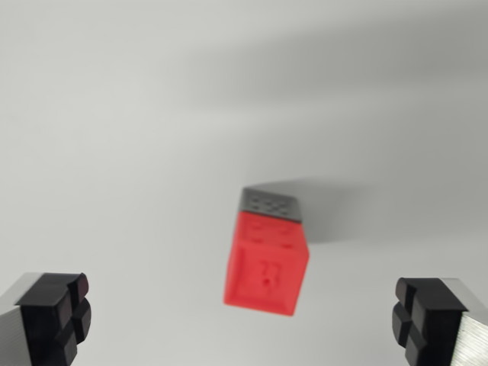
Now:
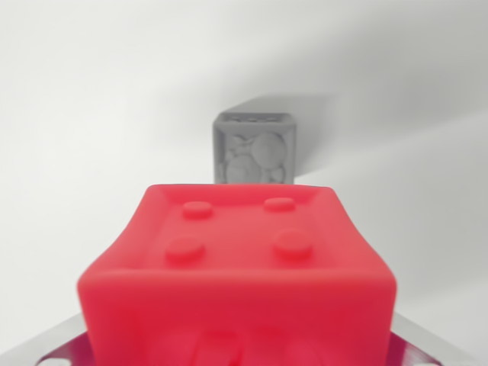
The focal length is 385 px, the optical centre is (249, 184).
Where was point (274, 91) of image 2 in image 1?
[288, 179]
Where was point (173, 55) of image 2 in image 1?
[216, 139]
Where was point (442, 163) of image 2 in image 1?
[404, 254]
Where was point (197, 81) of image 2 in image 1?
[230, 162]
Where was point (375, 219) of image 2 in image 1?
[346, 286]
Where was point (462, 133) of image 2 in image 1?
[423, 236]
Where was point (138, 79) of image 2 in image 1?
[184, 152]
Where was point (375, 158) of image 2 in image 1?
[355, 241]
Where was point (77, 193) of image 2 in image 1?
[116, 227]
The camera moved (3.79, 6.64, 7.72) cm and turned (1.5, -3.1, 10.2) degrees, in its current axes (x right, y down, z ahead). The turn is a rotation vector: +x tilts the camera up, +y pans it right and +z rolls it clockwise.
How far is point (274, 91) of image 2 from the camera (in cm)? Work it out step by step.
In image 1: (288, 179)
Lens distortion: small
Without the rotation = (288, 179) rotated by (-1.5, 3.1, -10.2) degrees = (308, 180)
Parallax in y = 180 - 91 = 89 px
Pixels from centre = 180 - 184 = -4 px
Depth = (focal length * move down - pixels from centre * move ahead) / parallax = (385 * 6.64 - (-4) * 7.72) / 89 = (2556.4 - (-30.88)) / 89 = 2587.28 / 89 = 29.1 cm
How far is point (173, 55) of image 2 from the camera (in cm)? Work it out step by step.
In image 1: (216, 139)
Lens distortion: small
Without the rotation = (216, 139) rotated by (-1.5, 3.1, -10.2) degrees = (230, 154)
Parallax in y = 154 - 55 = 99 px
Pixels from centre = 154 - 184 = -30 px
Depth = (focal length * move down - pixels from centre * move ahead) / parallax = (385 * 6.64 - (-30) * 7.72) / 99 = (2556.4 - (-231.6)) / 99 = 2788 / 99 = 28.2 cm
